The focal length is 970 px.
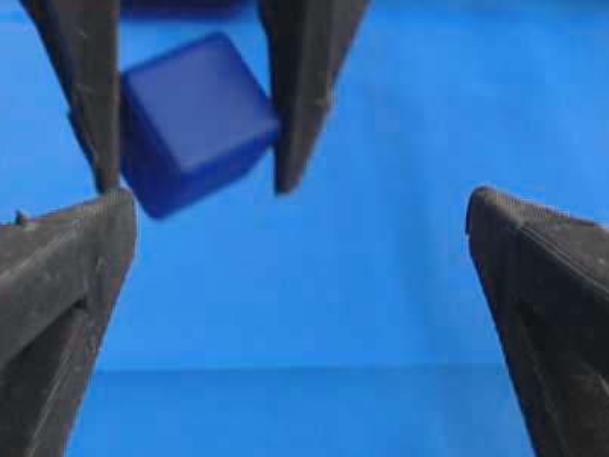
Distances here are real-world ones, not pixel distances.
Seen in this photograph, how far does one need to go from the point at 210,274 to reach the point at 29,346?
35.9 cm

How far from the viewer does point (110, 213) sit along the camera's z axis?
15.1 cm

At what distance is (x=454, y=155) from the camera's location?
567 millimetres

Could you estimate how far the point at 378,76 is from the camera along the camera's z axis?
606 mm

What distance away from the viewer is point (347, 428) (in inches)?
17.76

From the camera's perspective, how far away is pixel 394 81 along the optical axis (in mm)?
604

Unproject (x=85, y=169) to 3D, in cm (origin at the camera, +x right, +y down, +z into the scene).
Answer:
(-12.2, -3.3, 53.5)

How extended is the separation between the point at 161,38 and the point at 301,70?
37.2 cm

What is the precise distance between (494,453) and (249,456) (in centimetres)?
11.2

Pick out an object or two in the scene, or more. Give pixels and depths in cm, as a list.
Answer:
- block (196, 120): 24.2 cm

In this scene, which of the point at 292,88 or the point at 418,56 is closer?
the point at 292,88

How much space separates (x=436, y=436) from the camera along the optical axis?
0.453 metres

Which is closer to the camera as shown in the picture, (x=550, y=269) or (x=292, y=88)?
(x=550, y=269)

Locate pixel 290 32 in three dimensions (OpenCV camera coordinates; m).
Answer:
(-0.004, -0.054, 0.264)

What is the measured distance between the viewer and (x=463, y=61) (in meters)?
0.622

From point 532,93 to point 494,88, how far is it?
0.079 ft

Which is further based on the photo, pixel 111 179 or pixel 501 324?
pixel 111 179

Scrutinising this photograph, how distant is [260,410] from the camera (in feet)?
1.487
